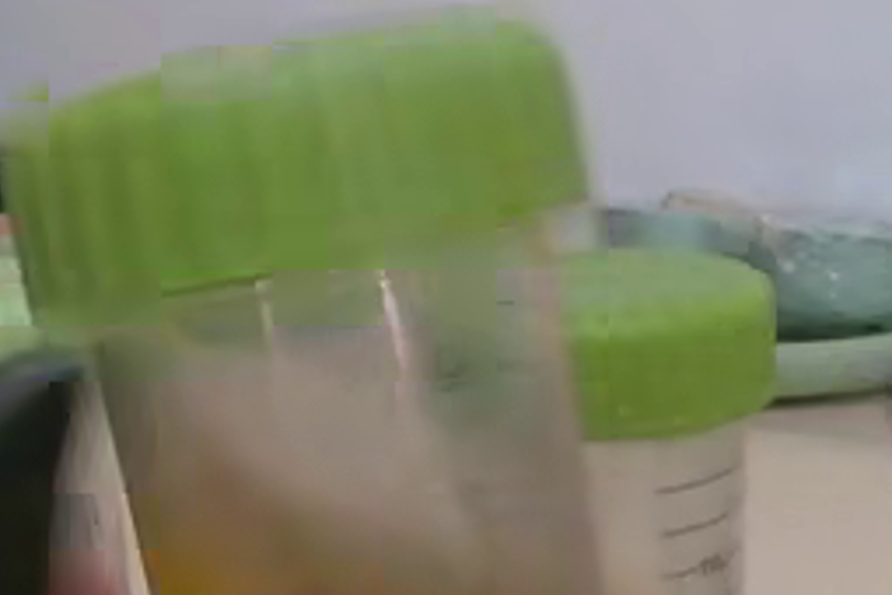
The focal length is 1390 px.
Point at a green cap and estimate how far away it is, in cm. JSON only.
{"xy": [365, 148], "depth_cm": 8.1}
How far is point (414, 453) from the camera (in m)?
0.084
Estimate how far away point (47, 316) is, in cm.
9.5
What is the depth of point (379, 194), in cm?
8.1
